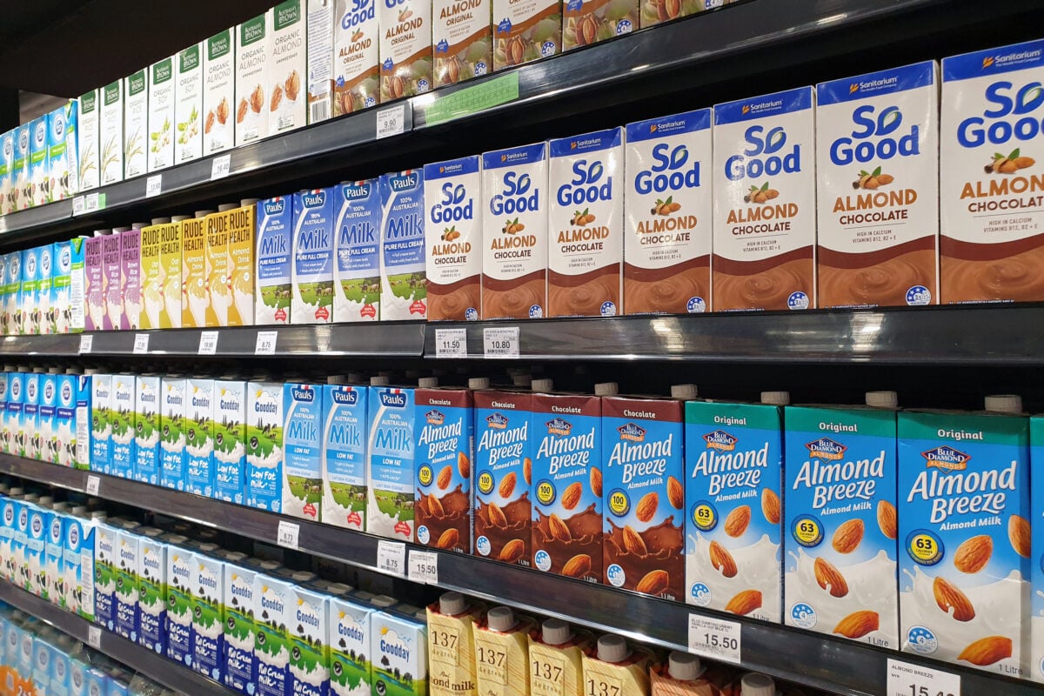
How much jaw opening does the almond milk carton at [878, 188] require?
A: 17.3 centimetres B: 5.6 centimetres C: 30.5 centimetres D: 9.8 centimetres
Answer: D
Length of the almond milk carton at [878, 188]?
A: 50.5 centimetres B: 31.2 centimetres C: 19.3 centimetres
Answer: C
